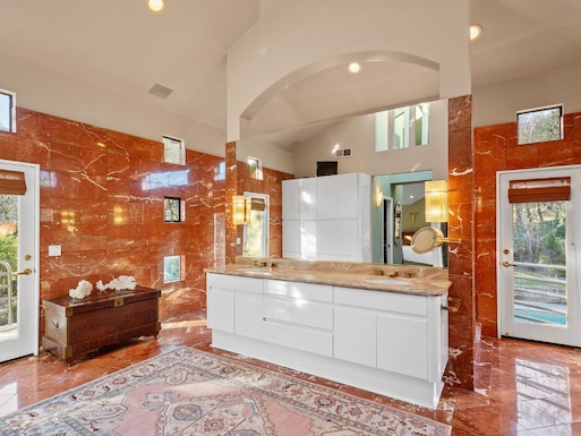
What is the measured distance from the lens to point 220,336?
371cm

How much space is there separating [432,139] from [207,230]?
3484mm

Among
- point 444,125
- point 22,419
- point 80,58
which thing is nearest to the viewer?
point 22,419

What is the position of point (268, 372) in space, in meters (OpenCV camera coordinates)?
(-0.20, 1.42, 3.08)

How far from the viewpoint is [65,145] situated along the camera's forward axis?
3649 mm

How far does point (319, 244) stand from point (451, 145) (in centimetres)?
153

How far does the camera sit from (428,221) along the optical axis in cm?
295

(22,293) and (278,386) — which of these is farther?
(22,293)

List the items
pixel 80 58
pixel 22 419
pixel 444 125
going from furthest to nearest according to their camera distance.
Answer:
pixel 80 58, pixel 444 125, pixel 22 419

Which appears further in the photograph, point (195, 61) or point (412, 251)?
point (195, 61)

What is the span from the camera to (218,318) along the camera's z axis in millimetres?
3652

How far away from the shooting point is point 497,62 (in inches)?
148

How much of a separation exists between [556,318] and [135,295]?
4.76 m

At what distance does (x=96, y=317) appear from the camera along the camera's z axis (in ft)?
11.2

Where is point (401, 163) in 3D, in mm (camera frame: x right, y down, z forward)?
(1022, -498, 3178)

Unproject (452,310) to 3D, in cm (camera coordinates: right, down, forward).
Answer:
(134, 77, 283)

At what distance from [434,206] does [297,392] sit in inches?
75.0

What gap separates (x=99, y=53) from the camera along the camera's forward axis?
355cm

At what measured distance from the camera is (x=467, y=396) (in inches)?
105

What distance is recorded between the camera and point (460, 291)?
112 inches

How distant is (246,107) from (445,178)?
2345mm

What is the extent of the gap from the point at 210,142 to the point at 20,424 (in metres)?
4.06

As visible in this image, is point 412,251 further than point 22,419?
Yes
